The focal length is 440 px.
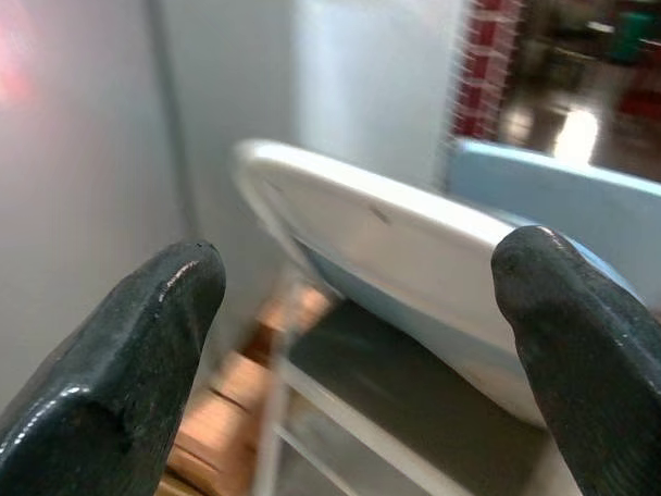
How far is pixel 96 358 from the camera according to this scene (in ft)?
0.193

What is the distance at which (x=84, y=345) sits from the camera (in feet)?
0.200

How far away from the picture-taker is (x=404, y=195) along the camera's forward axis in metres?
0.325

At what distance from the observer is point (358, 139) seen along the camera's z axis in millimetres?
915

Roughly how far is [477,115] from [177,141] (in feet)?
1.683

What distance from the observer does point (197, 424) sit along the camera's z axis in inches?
29.77

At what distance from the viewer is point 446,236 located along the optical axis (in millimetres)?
321

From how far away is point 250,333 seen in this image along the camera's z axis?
933 millimetres

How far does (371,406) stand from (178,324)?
1.731 ft

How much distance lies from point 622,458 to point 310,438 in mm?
820

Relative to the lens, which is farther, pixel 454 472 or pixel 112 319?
pixel 454 472

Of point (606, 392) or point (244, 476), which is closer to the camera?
point (606, 392)

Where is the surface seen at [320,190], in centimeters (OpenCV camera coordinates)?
(-1.0, -5.2, 40.2)

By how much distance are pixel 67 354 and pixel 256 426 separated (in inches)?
33.71

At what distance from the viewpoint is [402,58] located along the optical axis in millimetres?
810

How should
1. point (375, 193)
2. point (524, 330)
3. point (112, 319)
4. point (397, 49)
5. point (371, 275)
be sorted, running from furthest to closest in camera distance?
point (397, 49)
point (371, 275)
point (375, 193)
point (524, 330)
point (112, 319)

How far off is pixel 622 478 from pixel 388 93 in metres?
0.852

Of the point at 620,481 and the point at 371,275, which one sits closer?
the point at 620,481

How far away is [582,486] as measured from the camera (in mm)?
74

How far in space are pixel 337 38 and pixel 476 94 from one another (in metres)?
0.288

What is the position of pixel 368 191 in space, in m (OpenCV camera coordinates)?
(0.029, -0.044, 0.347)

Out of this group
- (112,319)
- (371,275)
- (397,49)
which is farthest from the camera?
(397,49)

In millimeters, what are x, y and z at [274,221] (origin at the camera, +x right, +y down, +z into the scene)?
(-70, -33, 548)
